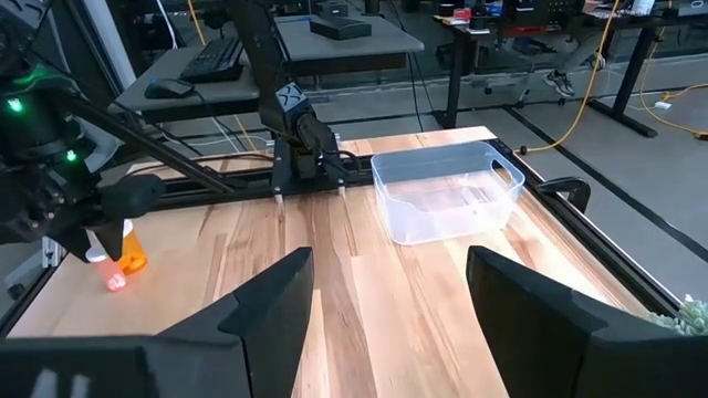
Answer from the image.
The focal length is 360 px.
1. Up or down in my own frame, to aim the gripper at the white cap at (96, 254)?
down
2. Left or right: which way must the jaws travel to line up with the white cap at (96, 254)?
left
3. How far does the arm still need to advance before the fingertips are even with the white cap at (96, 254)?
~26.7 cm
